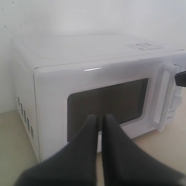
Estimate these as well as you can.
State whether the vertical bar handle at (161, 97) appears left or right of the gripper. Right.
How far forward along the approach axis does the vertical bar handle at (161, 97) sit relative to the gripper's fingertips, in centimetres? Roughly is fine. 37cm.
